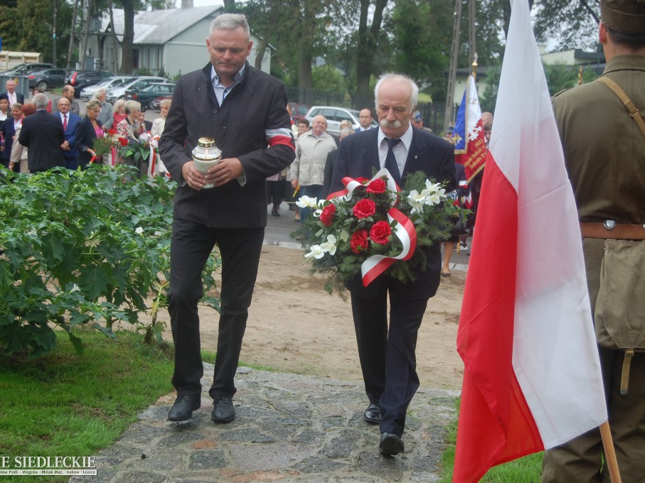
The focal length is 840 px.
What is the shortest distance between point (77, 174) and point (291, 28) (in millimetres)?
47489

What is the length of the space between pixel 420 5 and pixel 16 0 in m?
35.8

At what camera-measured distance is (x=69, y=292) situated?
548 centimetres

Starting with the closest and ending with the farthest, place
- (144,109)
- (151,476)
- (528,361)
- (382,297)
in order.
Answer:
1. (528,361)
2. (151,476)
3. (382,297)
4. (144,109)

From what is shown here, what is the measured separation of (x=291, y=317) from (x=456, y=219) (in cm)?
441

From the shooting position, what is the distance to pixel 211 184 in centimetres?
465

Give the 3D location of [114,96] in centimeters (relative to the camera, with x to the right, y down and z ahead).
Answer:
(-1020, -712, 4107)

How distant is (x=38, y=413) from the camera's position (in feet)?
15.3

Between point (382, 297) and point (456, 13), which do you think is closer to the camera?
point (382, 297)

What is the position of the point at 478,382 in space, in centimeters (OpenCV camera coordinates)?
(58, 52, 310)

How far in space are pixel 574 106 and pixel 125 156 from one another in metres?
10.7

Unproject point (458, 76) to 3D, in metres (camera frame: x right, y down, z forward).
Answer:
(8.75, -10.65, 53.97)

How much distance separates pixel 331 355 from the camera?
7664mm

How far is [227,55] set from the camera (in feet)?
15.8

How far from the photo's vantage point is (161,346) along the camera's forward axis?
6567 millimetres

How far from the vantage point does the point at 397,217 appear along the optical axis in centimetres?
458

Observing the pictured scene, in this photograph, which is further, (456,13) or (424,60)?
(424,60)

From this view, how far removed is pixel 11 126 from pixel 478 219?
46.5 ft

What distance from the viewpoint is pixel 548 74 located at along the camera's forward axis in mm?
30843

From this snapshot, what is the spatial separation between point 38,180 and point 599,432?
13.7 ft

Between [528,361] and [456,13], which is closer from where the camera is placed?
[528,361]

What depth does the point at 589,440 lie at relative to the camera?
3.17 metres

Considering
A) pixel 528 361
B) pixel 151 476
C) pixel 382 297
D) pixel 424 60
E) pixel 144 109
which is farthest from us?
pixel 424 60
